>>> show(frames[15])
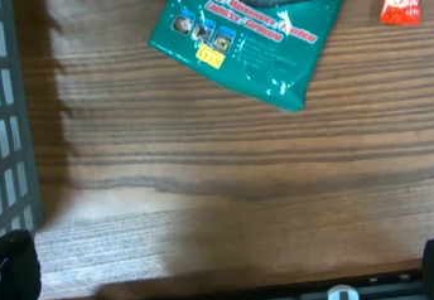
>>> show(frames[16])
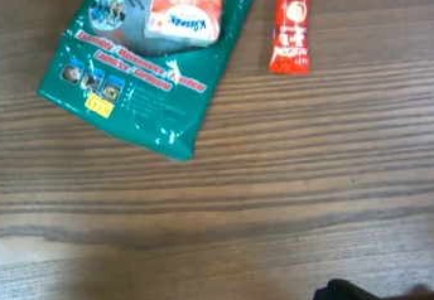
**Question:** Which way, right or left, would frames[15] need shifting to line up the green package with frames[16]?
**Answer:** left

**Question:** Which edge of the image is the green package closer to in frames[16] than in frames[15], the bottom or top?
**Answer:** bottom

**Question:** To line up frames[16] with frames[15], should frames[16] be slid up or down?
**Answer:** up

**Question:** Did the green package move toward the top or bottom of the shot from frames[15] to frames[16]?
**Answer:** bottom

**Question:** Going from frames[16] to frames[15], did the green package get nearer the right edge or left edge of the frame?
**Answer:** right edge

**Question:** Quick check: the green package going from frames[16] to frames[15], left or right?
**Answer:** right

